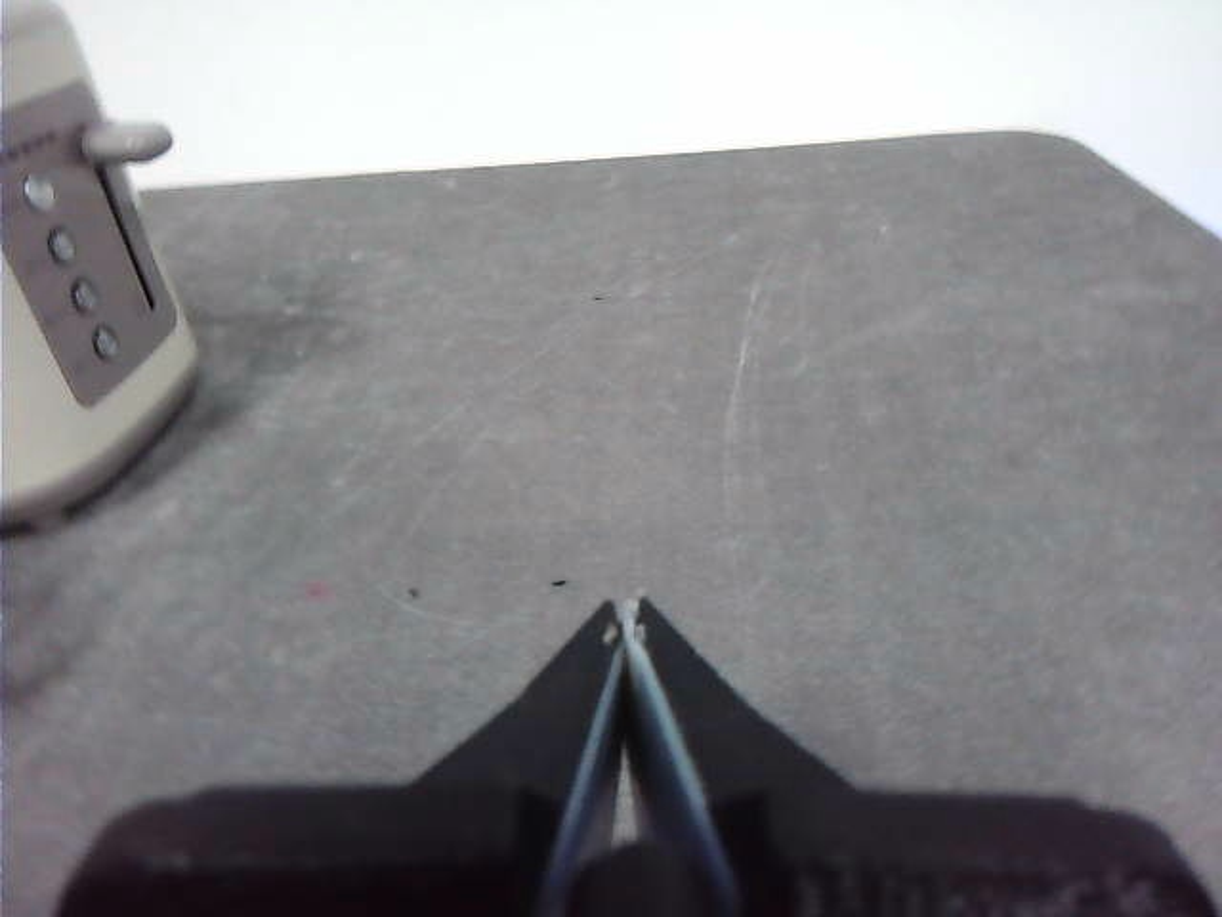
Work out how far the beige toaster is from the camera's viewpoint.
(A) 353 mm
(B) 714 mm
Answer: A
